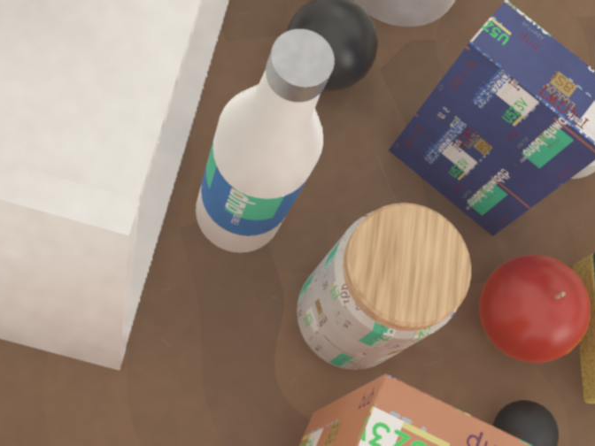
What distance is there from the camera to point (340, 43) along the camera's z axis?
2.095 feet

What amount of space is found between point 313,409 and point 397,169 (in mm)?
185

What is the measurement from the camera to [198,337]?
624 mm

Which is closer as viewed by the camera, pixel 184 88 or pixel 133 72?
pixel 133 72

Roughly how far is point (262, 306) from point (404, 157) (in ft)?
0.498

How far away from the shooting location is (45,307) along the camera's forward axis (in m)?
0.472

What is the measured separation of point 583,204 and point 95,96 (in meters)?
0.471

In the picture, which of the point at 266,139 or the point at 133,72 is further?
the point at 266,139

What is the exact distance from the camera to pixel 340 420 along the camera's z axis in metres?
0.516

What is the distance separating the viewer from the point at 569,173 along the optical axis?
568 millimetres

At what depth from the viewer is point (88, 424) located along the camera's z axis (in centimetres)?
59.5

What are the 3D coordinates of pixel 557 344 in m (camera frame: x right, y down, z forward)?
(0.168, 0.079, 0.611)

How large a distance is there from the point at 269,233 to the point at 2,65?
1.007ft

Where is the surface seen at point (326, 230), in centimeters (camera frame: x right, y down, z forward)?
(2.0, 0.5, 66.4)

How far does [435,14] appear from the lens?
2.361 ft

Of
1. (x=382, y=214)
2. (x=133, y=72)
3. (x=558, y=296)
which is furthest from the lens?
(x=558, y=296)

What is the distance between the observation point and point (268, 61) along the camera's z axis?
0.444 m
